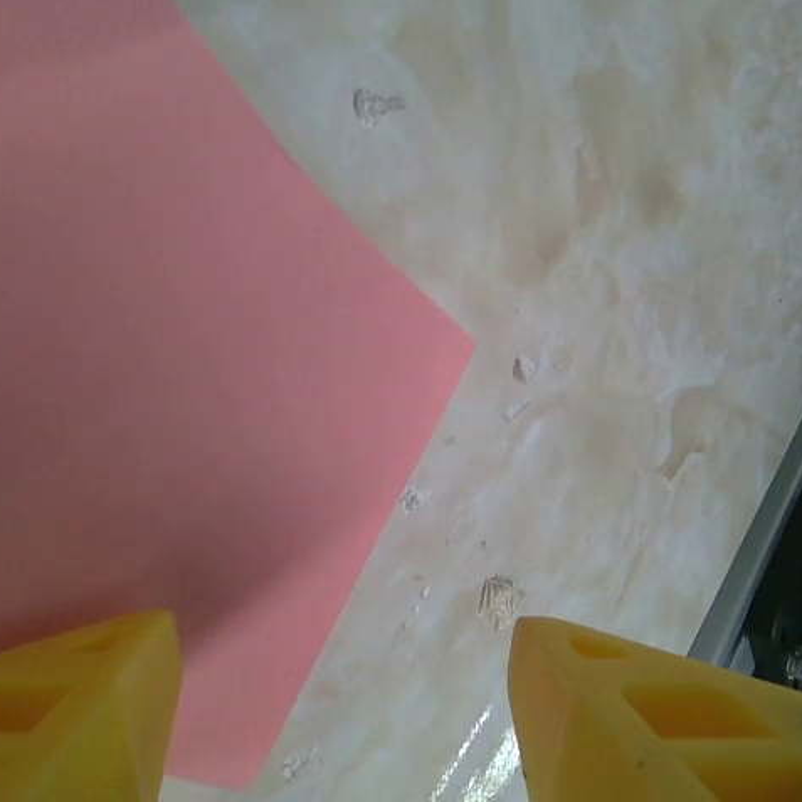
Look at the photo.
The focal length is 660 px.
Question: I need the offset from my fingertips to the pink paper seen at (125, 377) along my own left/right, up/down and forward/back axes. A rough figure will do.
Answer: 3 centimeters left, 3 centimeters up and 2 centimeters forward to get there.

